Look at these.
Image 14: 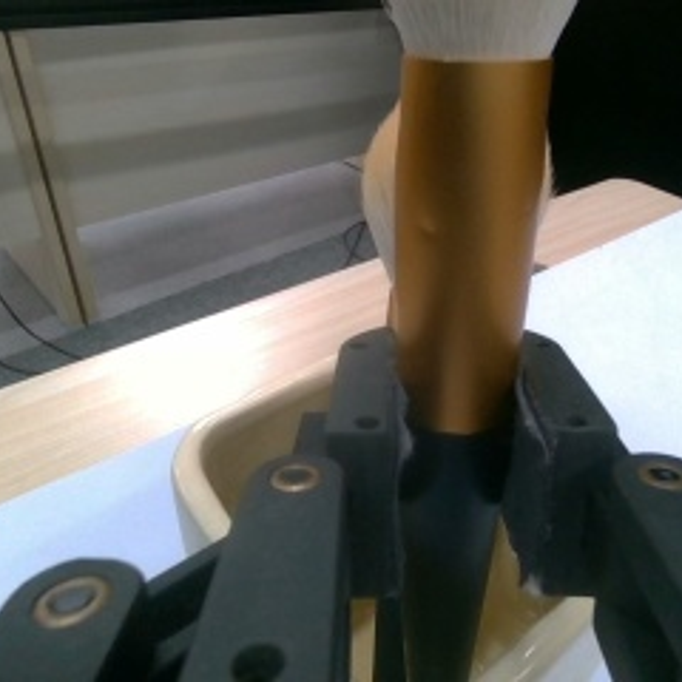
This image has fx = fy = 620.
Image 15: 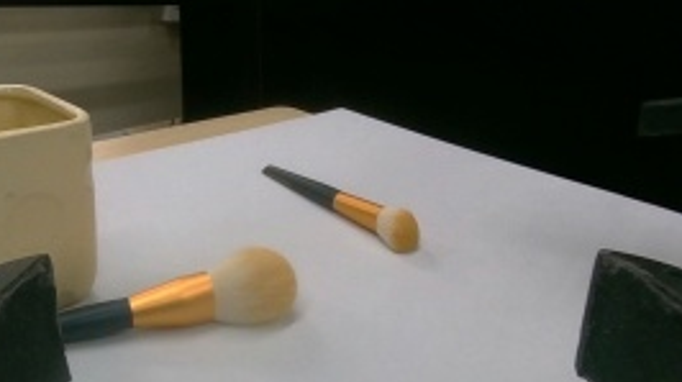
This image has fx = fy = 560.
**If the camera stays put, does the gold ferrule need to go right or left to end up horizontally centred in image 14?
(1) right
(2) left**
2

